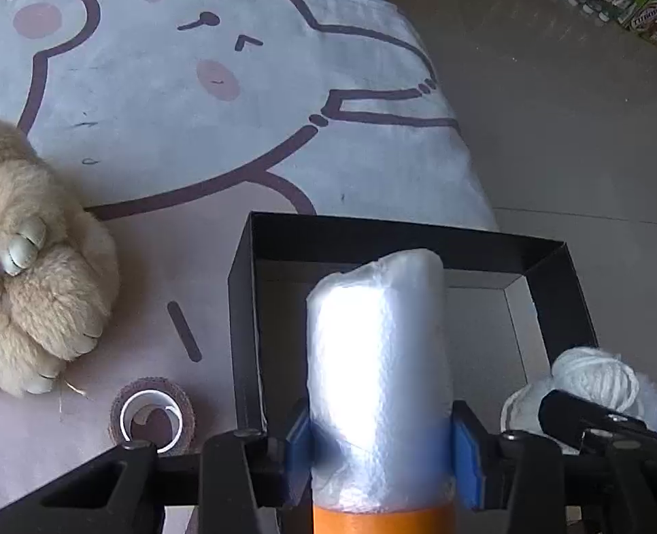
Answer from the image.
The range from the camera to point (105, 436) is 22.8 cm.
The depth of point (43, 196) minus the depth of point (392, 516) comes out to 8.1 cm.
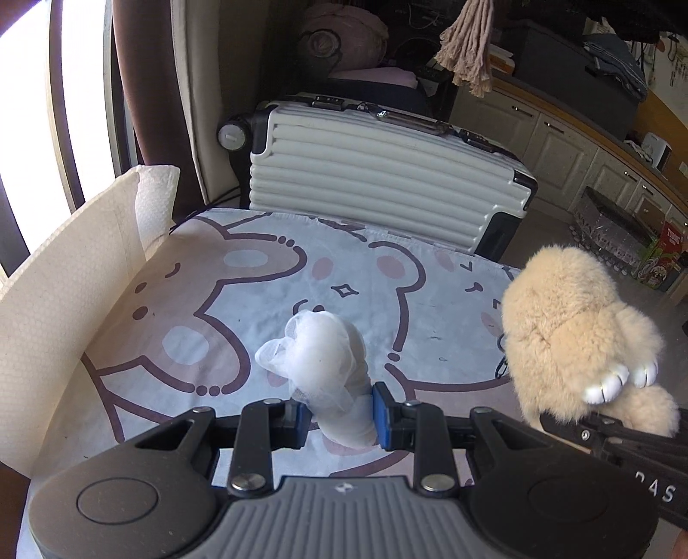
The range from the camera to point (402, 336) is 39.9 cm.
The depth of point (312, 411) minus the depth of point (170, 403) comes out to -16.4 cm.
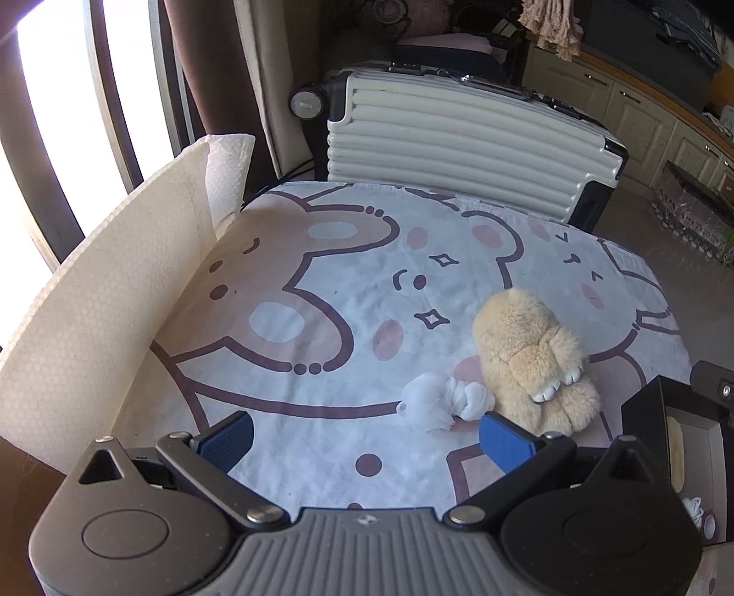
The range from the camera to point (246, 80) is 35.5 cm.
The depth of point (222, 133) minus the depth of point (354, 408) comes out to 11.9 cm.
